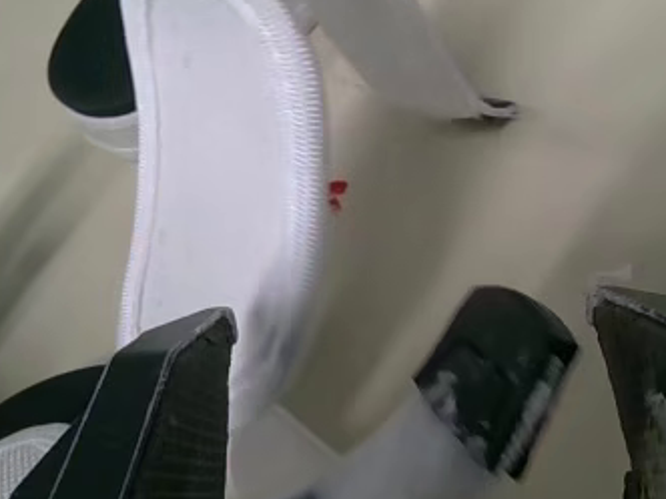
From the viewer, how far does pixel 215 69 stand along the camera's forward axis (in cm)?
12.4

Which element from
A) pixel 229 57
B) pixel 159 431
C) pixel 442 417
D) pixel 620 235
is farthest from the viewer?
pixel 620 235

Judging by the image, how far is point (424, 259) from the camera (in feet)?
0.58

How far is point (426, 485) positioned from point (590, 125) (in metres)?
0.11

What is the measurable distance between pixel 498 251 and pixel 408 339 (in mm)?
27

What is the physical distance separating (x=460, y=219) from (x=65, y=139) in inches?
6.27

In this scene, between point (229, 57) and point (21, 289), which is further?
point (21, 289)

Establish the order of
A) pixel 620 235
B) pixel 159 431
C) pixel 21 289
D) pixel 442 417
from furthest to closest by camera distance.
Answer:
pixel 21 289 > pixel 620 235 > pixel 442 417 > pixel 159 431

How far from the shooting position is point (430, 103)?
173 mm

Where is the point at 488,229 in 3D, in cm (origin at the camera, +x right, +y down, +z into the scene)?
(3.4, -0.4, 17.2)

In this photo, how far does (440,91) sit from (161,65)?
0.206 ft

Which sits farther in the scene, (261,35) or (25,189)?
(25,189)

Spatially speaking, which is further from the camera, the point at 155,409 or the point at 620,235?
the point at 620,235

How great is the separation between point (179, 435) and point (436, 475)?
0.110ft

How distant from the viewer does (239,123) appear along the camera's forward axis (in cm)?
12.1

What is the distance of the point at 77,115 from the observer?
0.24 meters

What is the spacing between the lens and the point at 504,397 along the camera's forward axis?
8.8 centimetres

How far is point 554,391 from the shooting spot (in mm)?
90

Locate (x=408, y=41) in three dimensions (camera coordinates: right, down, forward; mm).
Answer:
(15, -40, 152)

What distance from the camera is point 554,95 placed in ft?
0.60

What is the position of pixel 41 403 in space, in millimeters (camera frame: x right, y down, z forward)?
(-76, 40, 205)

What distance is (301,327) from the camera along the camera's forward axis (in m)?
0.11
